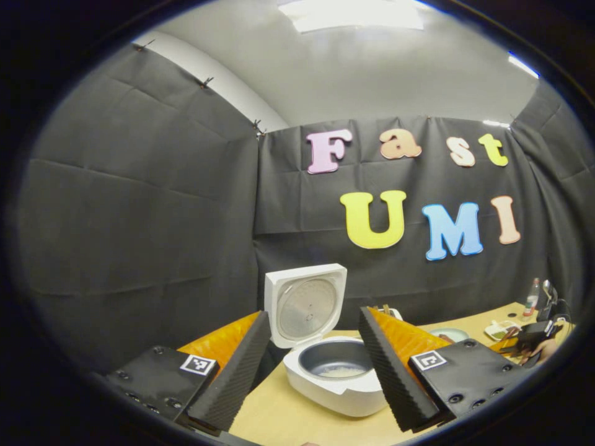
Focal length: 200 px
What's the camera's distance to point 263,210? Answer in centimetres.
129.3 cm
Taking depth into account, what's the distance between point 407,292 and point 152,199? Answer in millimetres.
1283 mm
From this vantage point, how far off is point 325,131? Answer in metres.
1.295 m
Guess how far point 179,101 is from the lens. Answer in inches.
26.8 in
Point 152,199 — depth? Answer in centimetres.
61.9 cm
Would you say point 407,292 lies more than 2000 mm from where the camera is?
No
